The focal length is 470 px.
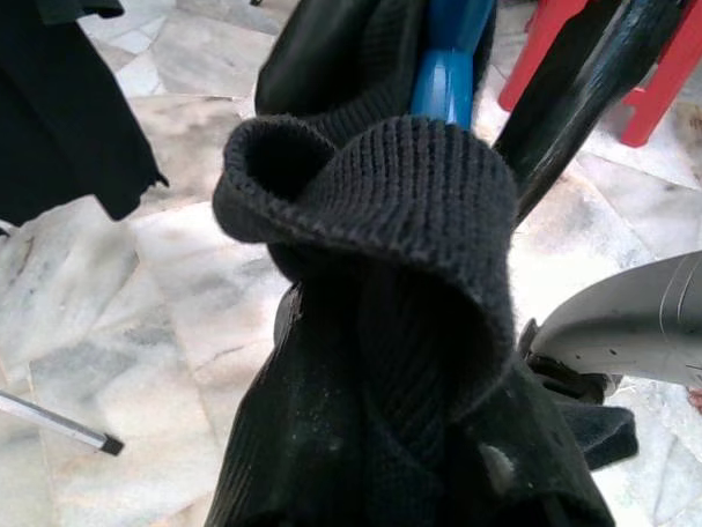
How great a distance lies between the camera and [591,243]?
0.986 m

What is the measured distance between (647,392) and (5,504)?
111.9 centimetres

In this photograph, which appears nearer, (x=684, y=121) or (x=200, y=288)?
(x=200, y=288)

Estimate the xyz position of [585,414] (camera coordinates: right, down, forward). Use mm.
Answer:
(72, 46, 142)

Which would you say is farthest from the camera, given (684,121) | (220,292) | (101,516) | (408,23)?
(684,121)

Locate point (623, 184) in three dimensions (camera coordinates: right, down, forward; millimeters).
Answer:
(614, -178, 1050)

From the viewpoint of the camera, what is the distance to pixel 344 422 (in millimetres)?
56

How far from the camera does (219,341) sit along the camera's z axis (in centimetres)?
87.9

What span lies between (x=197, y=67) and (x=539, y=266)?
96.6 centimetres

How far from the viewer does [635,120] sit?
1.058 meters

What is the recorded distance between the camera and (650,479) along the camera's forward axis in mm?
783

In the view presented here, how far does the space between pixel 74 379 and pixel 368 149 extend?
964 millimetres

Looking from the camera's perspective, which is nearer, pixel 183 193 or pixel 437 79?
pixel 437 79

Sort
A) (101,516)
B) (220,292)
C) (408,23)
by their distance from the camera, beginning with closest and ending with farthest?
1. (408,23)
2. (101,516)
3. (220,292)

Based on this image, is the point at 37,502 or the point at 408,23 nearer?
the point at 408,23

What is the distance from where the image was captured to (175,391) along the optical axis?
0.838m

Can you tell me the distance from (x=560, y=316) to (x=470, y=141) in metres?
0.380

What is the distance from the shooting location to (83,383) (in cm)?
84.4

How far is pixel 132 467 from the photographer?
0.781m

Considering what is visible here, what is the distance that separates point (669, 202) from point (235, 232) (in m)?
1.205

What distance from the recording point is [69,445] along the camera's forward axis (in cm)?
79.4

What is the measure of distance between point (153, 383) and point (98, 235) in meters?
0.355

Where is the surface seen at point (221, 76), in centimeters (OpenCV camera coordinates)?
(-33.0, -47.5, 118.3)
